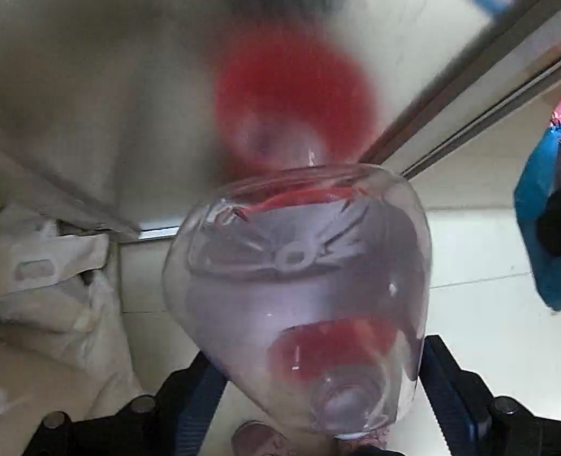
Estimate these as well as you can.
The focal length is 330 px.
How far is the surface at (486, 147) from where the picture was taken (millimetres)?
251
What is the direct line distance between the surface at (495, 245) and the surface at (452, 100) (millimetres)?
561
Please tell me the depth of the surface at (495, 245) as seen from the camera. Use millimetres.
604
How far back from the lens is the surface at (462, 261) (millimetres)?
587
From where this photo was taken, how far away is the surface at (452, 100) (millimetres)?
184
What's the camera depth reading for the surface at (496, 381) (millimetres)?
550
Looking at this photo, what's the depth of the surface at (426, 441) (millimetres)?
508
